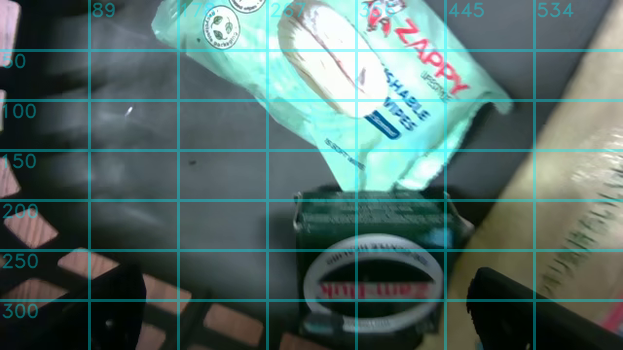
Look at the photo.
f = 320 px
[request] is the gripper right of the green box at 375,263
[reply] no
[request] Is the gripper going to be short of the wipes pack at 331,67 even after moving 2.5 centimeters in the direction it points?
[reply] yes
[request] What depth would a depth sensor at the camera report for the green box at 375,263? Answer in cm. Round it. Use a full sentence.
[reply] Relative to the camera, the green box at 375,263 sits at a depth of 12 centimeters.
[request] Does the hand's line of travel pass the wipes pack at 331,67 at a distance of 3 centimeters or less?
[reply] no
